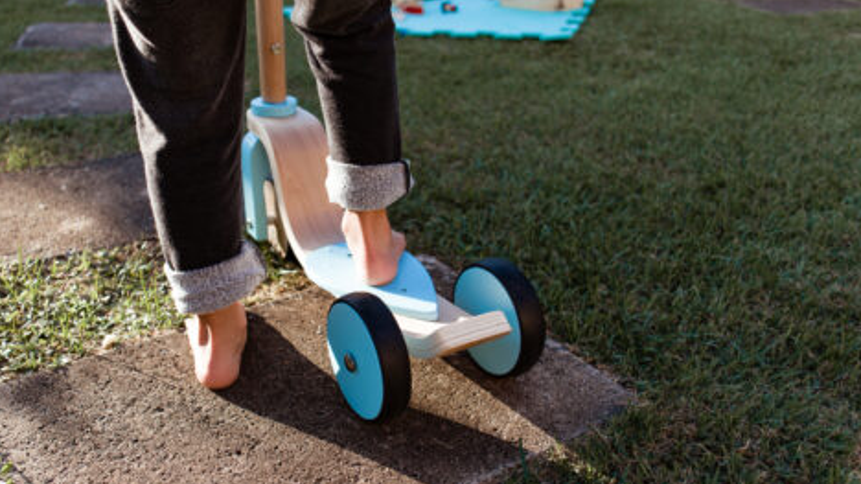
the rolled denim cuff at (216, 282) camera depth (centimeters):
119.7
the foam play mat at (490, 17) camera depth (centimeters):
331.1
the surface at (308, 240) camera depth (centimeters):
146.1
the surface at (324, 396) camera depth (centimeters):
123.3
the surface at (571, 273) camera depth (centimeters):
150.2
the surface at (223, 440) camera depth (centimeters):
115.2
